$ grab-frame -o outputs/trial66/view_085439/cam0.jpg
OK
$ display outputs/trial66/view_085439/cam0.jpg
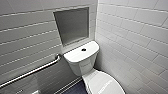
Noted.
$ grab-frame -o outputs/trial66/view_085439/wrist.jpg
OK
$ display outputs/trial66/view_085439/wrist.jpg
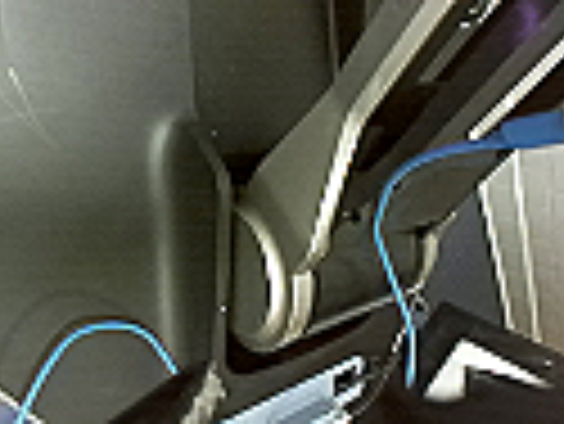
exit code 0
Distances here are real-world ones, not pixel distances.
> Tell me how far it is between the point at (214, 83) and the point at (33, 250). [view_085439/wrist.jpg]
7.7 inches
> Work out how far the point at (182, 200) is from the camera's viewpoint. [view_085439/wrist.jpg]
11.5 inches
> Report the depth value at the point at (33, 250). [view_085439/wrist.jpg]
9.7 inches
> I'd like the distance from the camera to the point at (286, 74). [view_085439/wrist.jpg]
15.7 inches
